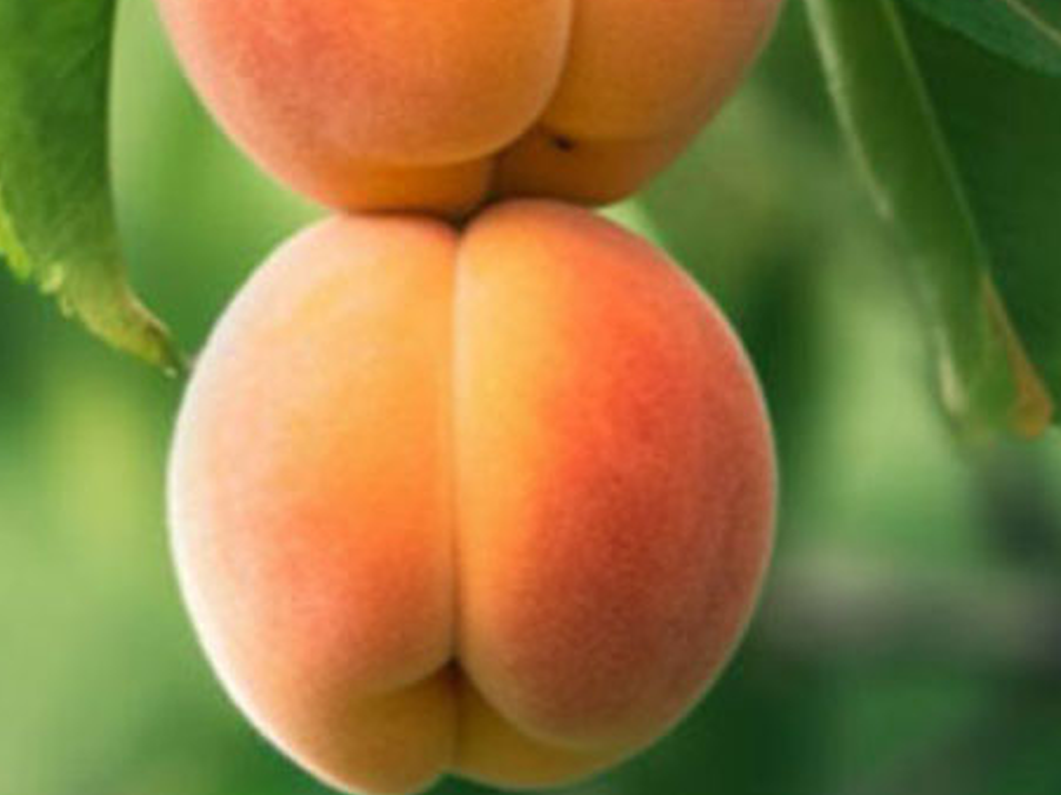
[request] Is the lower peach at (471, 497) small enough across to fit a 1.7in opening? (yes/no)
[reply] No.
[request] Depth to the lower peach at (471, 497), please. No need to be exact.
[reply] 25in.
